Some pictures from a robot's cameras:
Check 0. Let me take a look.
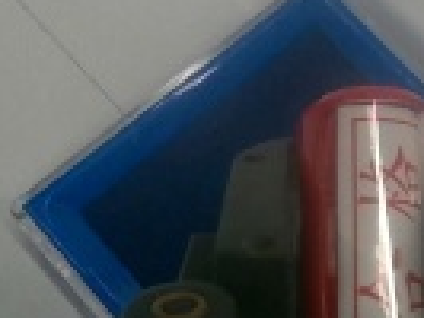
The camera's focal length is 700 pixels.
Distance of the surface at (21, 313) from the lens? about 15.5 centimeters
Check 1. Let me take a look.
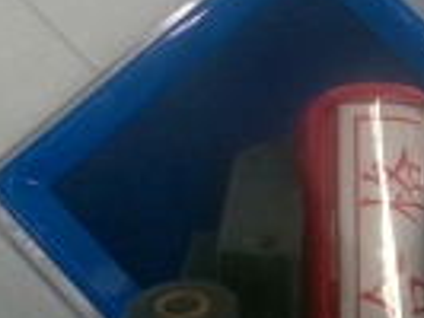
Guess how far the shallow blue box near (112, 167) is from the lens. about 13.0 centimeters
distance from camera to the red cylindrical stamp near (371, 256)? about 8.3 centimeters
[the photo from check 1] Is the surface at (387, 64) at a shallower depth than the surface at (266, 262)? no
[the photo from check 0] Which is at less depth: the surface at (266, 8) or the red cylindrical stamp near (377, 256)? the red cylindrical stamp near (377, 256)
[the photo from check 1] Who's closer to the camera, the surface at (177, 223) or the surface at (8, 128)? the surface at (177, 223)
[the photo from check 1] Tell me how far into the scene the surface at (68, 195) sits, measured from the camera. about 12.9 centimeters
